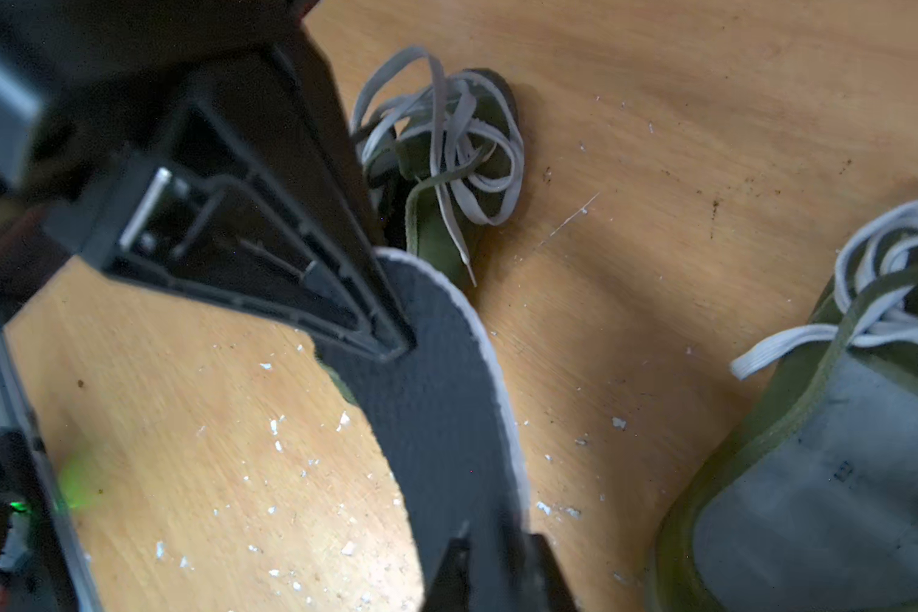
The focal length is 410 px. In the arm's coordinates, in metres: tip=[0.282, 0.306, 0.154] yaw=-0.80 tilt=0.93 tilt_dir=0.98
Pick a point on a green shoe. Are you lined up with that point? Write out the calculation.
Green shoe: pixel (881, 479)
Spot straight below the gripper: (485, 559)
Offset right in the image ≈ 0.145 m
Offset up in the image ≈ 0.026 m
Image right, in the arm's axes = (cos(yaw), sin(yaw)) = (cos(-0.80), sin(-0.80)) = (0.697, -0.717)
Image up, in the arm's axes = (-sin(yaw), cos(yaw)) = (0.717, 0.697)
Move = offset right * image right + offset up * image up = 0.145 * (0.697, -0.717) + 0.026 * (0.717, 0.697) = (0.120, -0.086) m
Target = tip + move = (0.282, 0.306) + (0.120, -0.086) = (0.402, 0.220) m
Length of the move = sqrt(0.120^2 + (-0.086)^2) = 0.148 m
Lined up (within 0.02 m)? 0.148 >= 0.02, so no
